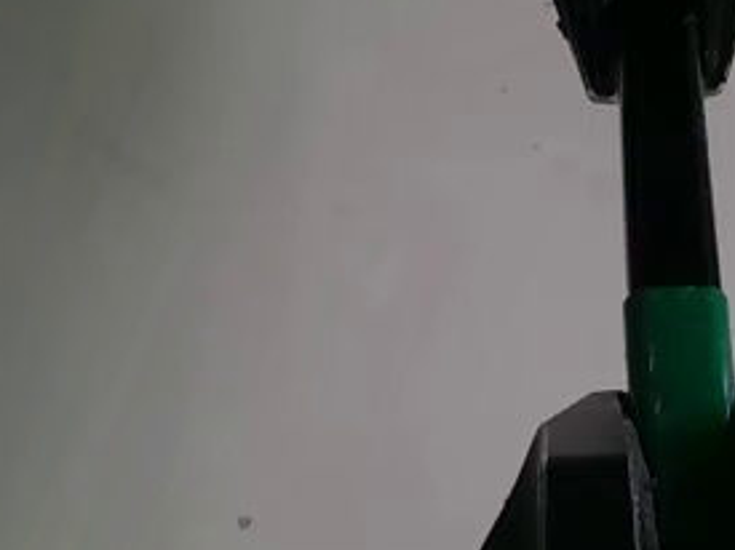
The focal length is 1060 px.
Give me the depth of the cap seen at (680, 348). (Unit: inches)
4 inches.
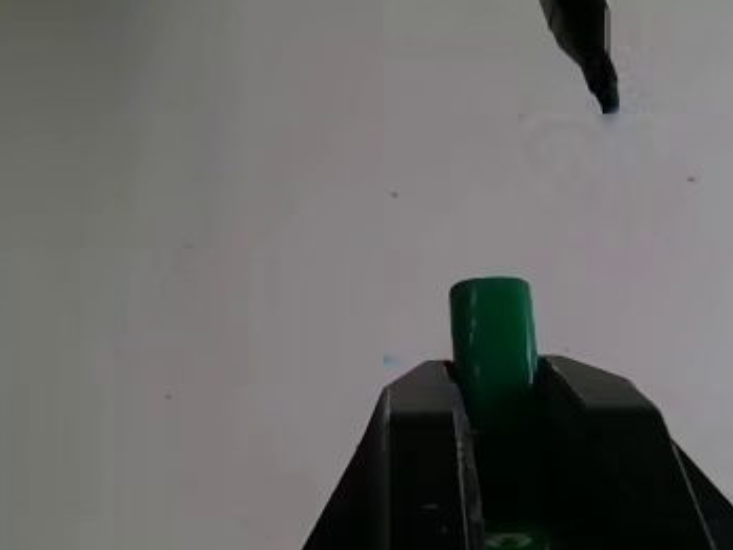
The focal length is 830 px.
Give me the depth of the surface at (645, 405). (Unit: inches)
3 inches.
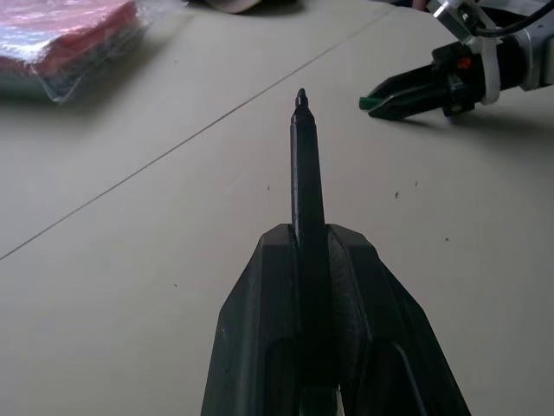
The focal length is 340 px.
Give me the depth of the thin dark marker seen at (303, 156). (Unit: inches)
4 inches.
